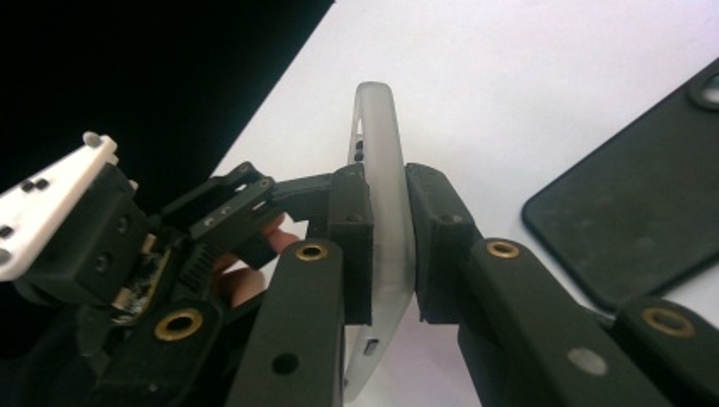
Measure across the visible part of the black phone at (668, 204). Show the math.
Physical span ≈ 7.7 cm
Edges: (615, 134), (710, 260)
Apparent span = √((710 - 615)² + (260 - 134)²) = 158 px
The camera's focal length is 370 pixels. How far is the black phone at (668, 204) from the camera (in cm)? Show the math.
Depth = focal length · physical span / apparent span = 370 · 7.7 / 158 = 18.0 cm
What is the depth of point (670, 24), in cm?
21.9
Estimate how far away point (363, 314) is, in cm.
8.4
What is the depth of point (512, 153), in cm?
24.7
